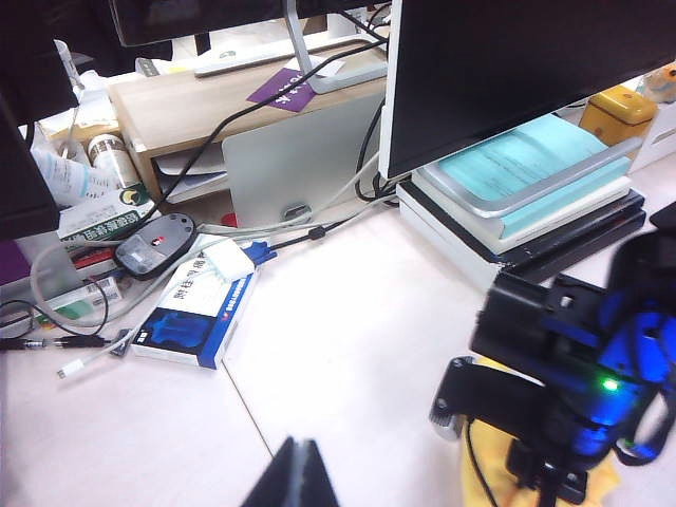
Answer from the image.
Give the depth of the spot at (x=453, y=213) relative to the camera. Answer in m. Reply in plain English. The camera is separated from the spot at (x=453, y=213) by 0.641 m.
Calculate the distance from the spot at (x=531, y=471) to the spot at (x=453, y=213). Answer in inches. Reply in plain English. The distance separating the spot at (x=531, y=471) and the spot at (x=453, y=213) is roughly 14.0 in.
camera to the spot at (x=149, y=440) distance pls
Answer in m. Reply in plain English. The estimated depth of the spot at (x=149, y=440) from the camera is 0.476 m.
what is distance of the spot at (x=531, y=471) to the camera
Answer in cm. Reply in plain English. Seen from the camera, the spot at (x=531, y=471) lies at a depth of 35.8 cm.
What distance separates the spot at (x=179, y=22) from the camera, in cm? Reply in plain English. The camera sees the spot at (x=179, y=22) at a depth of 62.5 cm.
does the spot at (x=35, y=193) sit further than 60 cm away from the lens No.
